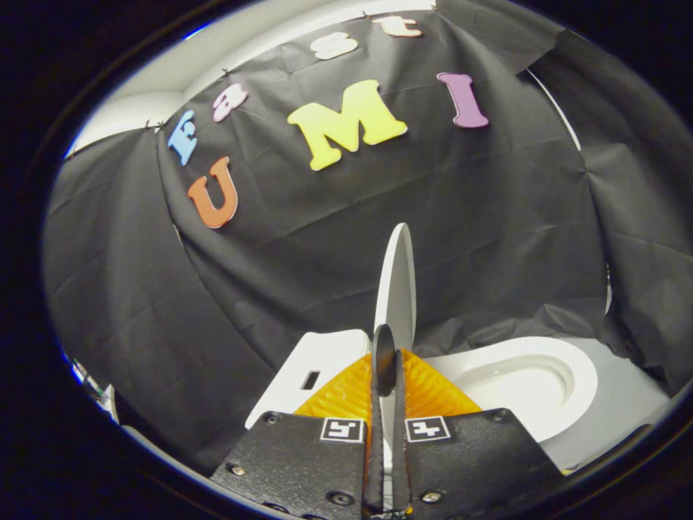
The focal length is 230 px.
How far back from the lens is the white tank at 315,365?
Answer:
Along the camera's viewing axis, the white tank at 315,365 is 457 mm out.
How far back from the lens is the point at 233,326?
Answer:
Along the camera's viewing axis, the point at 233,326 is 1312 mm out.
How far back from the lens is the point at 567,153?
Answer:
Along the camera's viewing axis, the point at 567,153 is 505 mm out.
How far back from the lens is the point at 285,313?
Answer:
Along the camera's viewing axis, the point at 285,313 is 1199 mm out.
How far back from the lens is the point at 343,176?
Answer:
Along the camera's viewing axis, the point at 343,176 is 861 mm out.
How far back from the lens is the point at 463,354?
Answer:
Along the camera's viewing axis, the point at 463,354 is 493 mm out.
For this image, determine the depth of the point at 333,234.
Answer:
Seen from the camera, the point at 333,234 lies at a depth of 967 mm.
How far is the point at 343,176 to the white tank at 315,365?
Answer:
The point at 343,176 and the white tank at 315,365 are 752 mm apart.
